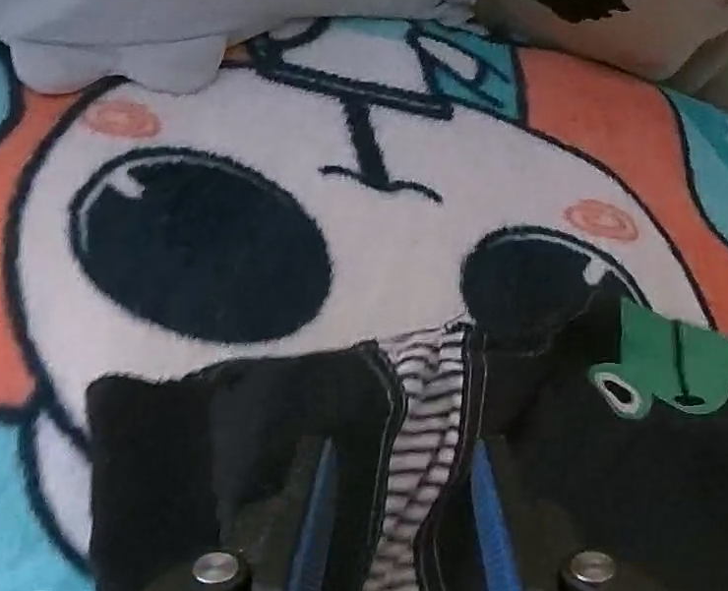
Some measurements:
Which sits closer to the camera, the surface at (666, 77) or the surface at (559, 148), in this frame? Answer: surface at (559, 148)
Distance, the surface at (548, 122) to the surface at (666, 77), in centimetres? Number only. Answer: 18.4
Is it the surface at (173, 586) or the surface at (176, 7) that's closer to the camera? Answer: surface at (173, 586)
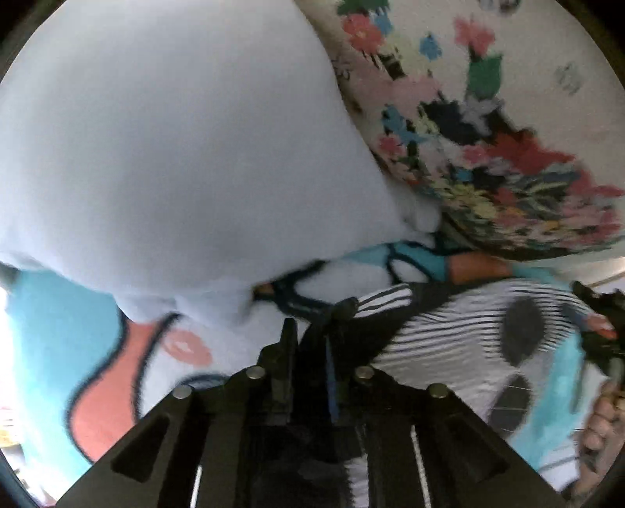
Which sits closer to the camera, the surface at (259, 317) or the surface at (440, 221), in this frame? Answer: surface at (259, 317)
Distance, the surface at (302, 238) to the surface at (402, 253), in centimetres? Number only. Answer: 10.7
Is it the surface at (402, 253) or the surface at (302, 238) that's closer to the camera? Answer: surface at (302, 238)
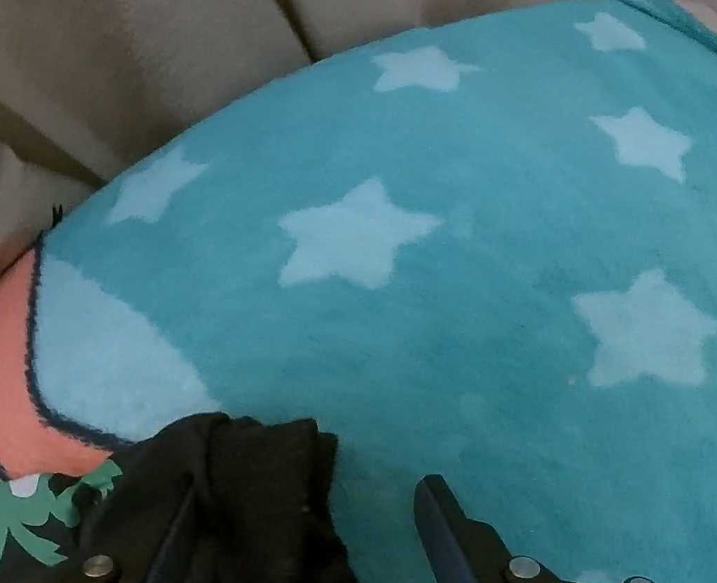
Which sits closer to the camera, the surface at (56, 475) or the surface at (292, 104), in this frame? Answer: surface at (56, 475)
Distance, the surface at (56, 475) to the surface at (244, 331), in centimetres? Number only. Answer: 10.4
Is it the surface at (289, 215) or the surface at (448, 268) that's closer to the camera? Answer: surface at (448, 268)
